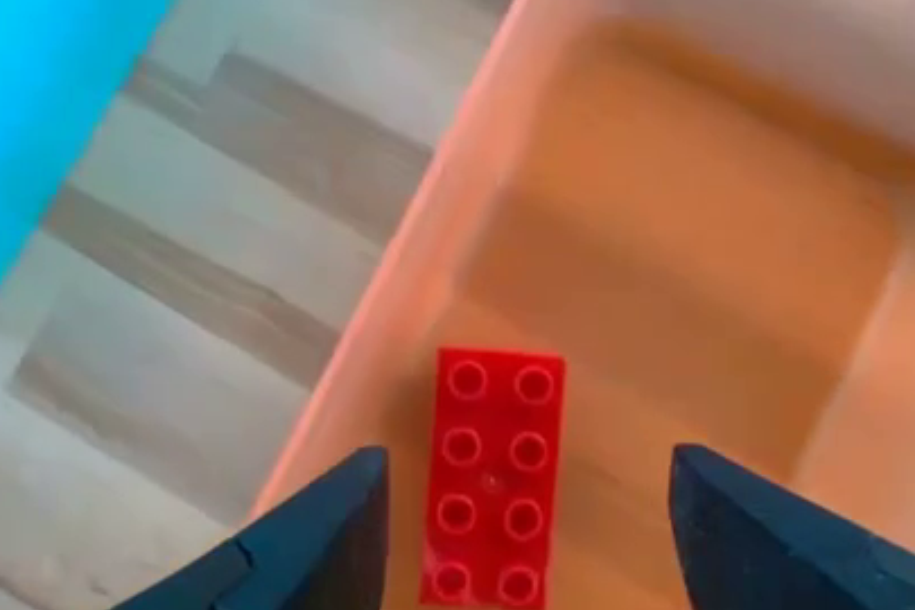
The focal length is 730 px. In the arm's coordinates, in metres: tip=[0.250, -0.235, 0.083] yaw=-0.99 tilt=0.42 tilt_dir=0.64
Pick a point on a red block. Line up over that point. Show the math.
Red block: at (502, 389)
Spot straight below the gripper: (520, 443)
Error right in the image ≈ -0.005 m
Error up in the image ≈ 0.013 m
Image right, in the arm's axes = (cos(yaw), sin(yaw)) = (cos(-0.99), sin(-0.99)) = (0.549, -0.836)
Image up, in the arm's axes = (-sin(yaw), cos(yaw)) = (0.836, 0.549)
Move = error right × image right + error up × image up = -0.005 × (0.549, -0.836) + 0.013 × (0.836, 0.549) = (0.008, 0.011) m
Goal = tip + move = (0.250, -0.235) + (0.008, 0.011) = (0.258, -0.224) m
Length of the move = √(0.008² + 0.011²) = 0.014 m
Lined up already (within 0.02 m)? 0.014 < 0.02, so yes
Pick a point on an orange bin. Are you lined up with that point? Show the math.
Orange bin: at (794, 197)
Spot straight below the gripper: (520, 443)
Error right in the image ≈ 0.076 m
Error up in the image ≈ 0.067 m
Image right, in the arm's axes = (cos(yaw), sin(yaw)) = (cos(-0.99), sin(-0.99)) = (0.549, -0.836)
Image up, in the arm's axes = (-sin(yaw), cos(yaw)) = (0.836, 0.549)
Move = error right × image right + error up × image up = 0.076 × (0.549, -0.836) + 0.067 × (0.836, 0.549) = (0.098, -0.027) m
Goal = tip + move = (0.250, -0.235) + (0.098, -0.027) = (0.348, -0.262) m
Length of the move = √(0.098² + (-0.027)²) = 0.102 m
Lined up (within 0.02 m)? 0.102 ≥ 0.02, so no
